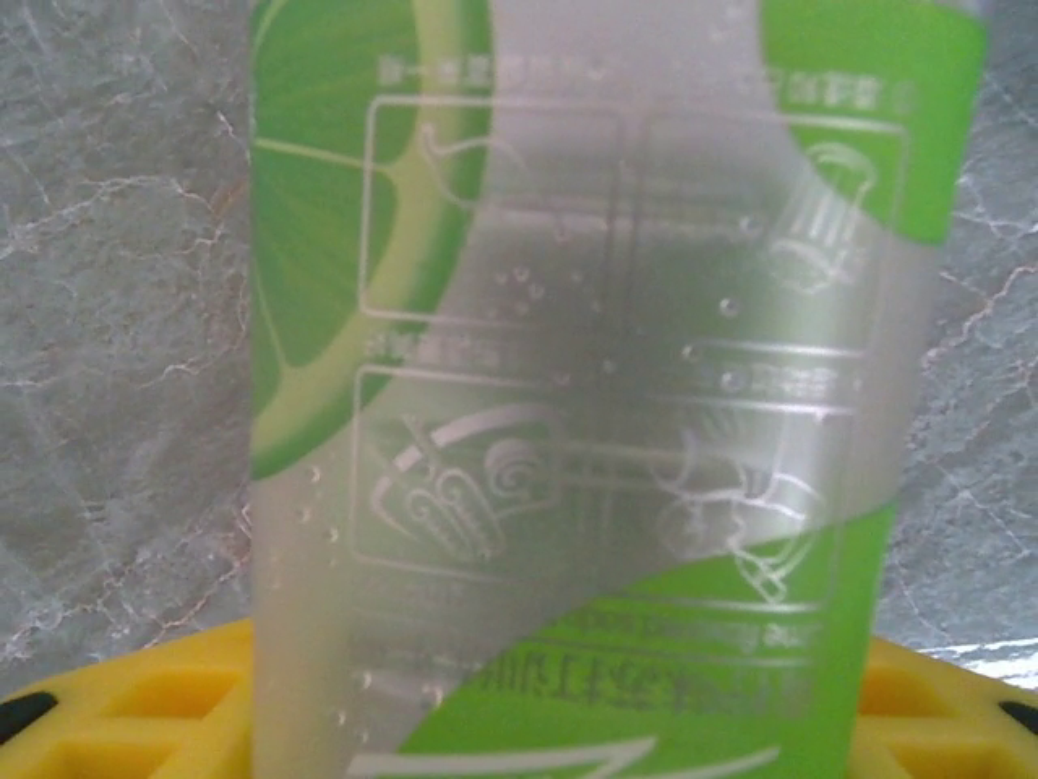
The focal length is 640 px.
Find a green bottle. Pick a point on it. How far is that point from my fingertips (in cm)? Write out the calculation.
Where the fingertips would meet: pixel (519, 627), depth ≈ 9.4 cm
Green bottle: pixel (586, 406), depth ≈ 5.1 cm
Forward = object depth − fingertip depth = 5.1 − 9.4 = -4.3 cm
Right of the fingertips ≈ 0.5 cm
Down from the fingertips ≈ -3.3 cm
Straight-line distance = √(forward² + right² + down²) = √((-4.3)² + 0.5² + (-3.3)²) = 5.4 cm
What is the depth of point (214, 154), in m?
0.102
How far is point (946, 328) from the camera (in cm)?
9.3
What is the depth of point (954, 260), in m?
0.092
